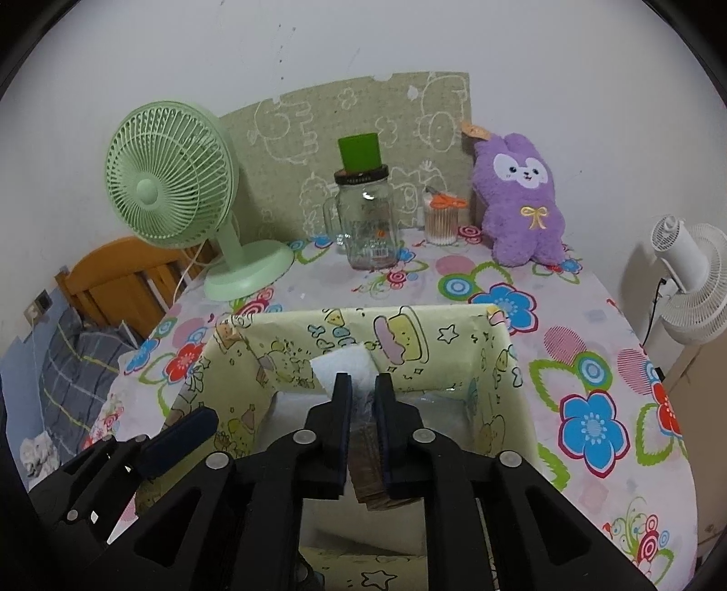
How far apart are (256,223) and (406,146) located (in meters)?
0.324

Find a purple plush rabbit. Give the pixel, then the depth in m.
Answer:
[523,200], 0.314 m

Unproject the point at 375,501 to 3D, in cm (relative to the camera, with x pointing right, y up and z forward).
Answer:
(0.6, -8.5, 10.5)

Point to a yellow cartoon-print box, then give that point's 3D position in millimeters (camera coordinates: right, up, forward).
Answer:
(359, 316), at (-1, -3, 174)

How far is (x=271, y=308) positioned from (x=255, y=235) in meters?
0.244

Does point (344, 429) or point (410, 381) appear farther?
point (410, 381)

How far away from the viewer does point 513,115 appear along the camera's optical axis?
328 mm

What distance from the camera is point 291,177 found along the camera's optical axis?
45.2cm

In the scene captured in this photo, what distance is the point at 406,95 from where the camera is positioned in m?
0.341

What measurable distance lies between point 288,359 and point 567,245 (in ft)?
1.513

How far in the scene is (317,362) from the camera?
5.62 inches

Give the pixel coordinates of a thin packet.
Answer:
[341,366]

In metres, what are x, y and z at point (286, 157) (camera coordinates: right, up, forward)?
(-0.131, 0.270, 0.428)

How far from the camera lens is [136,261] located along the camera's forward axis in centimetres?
55.9

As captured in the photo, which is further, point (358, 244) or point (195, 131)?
point (358, 244)

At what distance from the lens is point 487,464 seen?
67mm

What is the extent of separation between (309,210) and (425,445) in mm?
492

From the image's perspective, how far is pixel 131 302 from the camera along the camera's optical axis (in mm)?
661

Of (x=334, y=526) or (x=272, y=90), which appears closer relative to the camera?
(x=334, y=526)

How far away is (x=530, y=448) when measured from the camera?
0.090m
